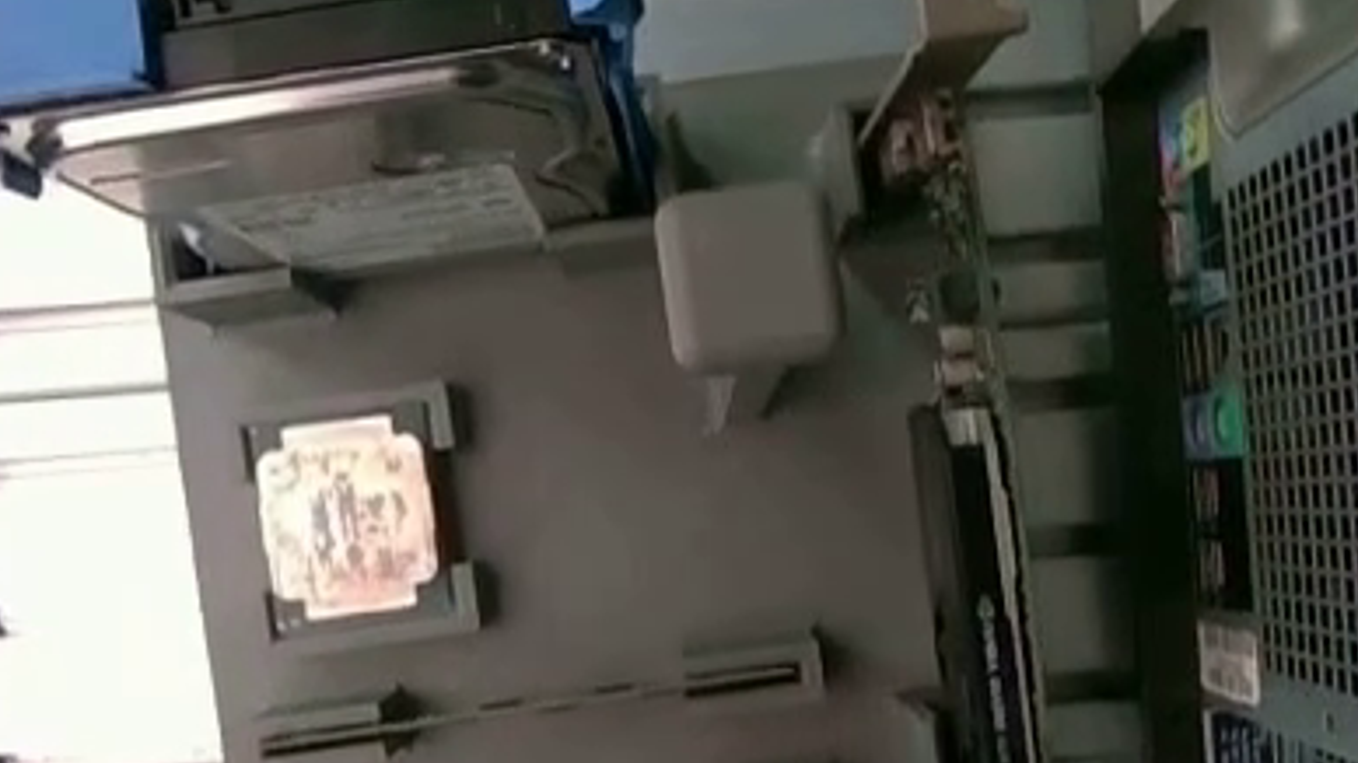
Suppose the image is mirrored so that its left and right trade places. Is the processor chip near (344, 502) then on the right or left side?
right

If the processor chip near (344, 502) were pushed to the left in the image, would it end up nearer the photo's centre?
no

